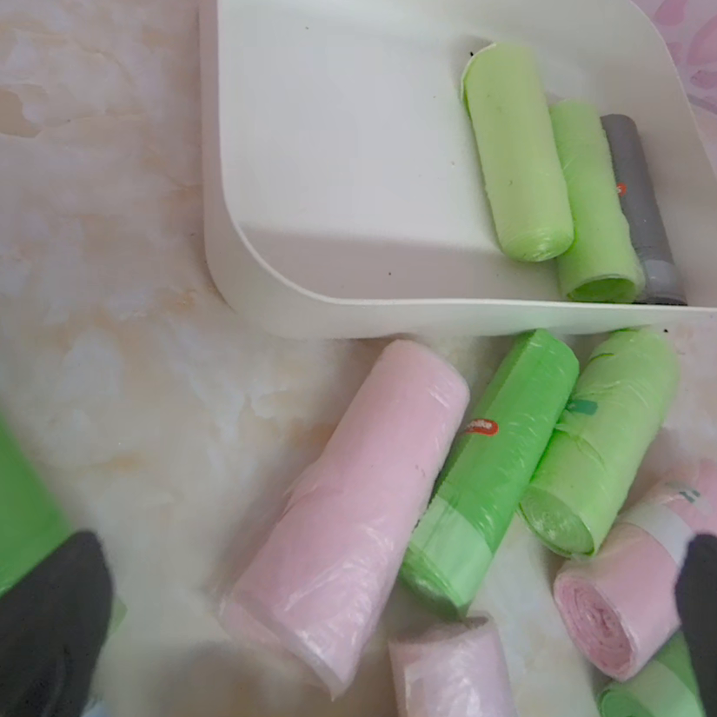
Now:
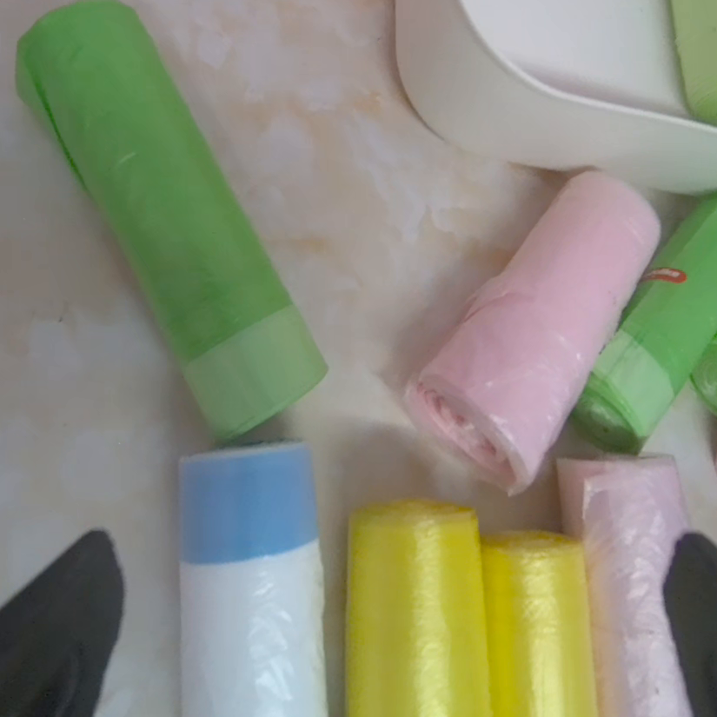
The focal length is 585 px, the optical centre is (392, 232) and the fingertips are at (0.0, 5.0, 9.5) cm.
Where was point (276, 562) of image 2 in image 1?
out of view
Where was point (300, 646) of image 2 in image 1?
out of view
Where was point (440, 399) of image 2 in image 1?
[252, 613]
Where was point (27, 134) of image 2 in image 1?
out of view
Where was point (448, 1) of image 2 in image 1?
[230, 229]
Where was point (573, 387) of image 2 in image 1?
[383, 576]
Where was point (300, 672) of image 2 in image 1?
out of view
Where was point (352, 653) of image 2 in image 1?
out of view
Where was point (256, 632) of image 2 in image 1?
out of view
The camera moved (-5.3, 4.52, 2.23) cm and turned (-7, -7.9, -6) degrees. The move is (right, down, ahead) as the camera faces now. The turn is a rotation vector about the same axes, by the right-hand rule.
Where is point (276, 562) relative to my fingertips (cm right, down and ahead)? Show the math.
Same point in image 1: out of view, so can't triangulate
Depth by eye ≈ 17.6 cm
Right of the camera ≈ -3.5 cm
Down from the camera ≈ 9.3 cm
From the fingertips = (right, down, depth) − fingertips = (-3.5, 9.3, 17.6) − (0.0, 5.0, 9.5) = (-3.5, 4.3, 8.1) cm
Would the fingertips close on that exact spot? no
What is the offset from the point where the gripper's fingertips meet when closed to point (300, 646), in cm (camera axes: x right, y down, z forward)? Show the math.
Same point in image 1: out of view, so can't triangulate
Depth by eye ≈ 17.3 cm
Right of the camera ≈ -2.7 cm
Down from the camera ≈ 11.5 cm
From the fingertips = (right, down, depth) − fingertips = (-2.7, 11.5, 17.3) − (0.0, 5.0, 9.5) = (-2.7, 6.5, 7.8) cm
Would the fingertips close on that exact spot? no
